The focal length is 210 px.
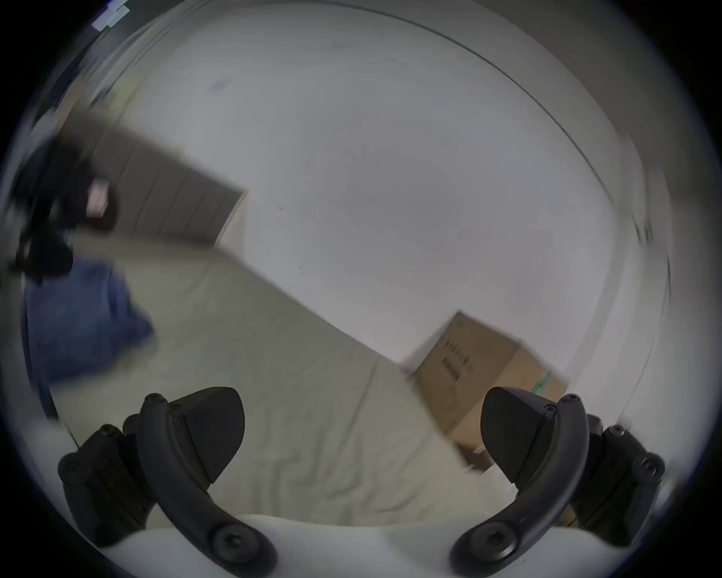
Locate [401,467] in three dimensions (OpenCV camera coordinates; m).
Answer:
(0.103, 0.454, 0.417)

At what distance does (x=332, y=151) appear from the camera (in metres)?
1.098

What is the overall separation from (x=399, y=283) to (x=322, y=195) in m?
0.676

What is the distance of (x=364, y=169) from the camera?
1115 mm

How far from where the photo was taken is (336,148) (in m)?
1.095

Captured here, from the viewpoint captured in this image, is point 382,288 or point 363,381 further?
point 382,288

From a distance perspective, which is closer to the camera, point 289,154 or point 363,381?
point 363,381

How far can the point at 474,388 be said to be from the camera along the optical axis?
71.9 cm

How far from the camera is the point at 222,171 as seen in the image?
1100 mm

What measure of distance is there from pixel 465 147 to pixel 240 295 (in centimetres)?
153.5

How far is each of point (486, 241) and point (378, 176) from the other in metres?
0.764

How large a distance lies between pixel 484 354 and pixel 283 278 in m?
1.116

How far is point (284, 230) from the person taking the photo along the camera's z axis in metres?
1.165

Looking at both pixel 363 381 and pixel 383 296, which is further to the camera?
pixel 383 296

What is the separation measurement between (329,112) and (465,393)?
1714 millimetres

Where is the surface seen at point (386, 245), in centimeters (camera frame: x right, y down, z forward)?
(14.3, -24.9, 117.8)

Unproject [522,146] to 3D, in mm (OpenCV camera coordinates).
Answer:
(1211, -1070, 1053)

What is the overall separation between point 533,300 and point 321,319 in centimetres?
146.1

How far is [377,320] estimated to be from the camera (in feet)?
4.053

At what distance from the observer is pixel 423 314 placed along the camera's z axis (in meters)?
1.233

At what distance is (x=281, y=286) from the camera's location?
47.44 inches
